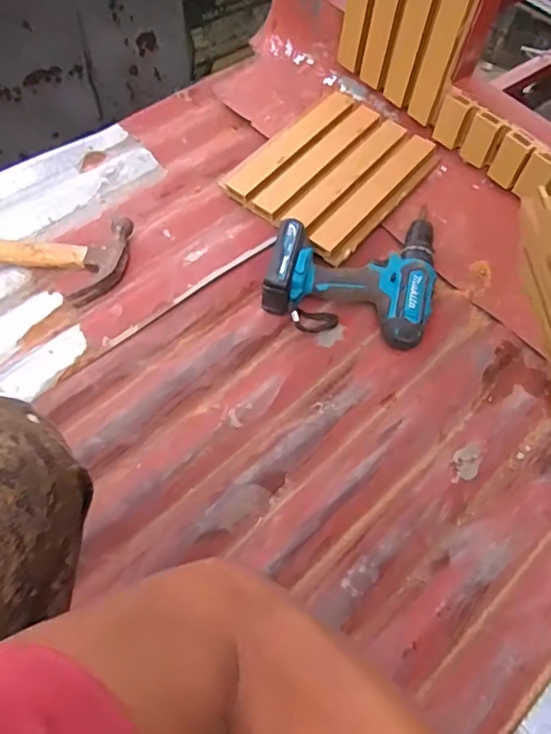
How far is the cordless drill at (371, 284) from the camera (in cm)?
72.0
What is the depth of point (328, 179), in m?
0.775
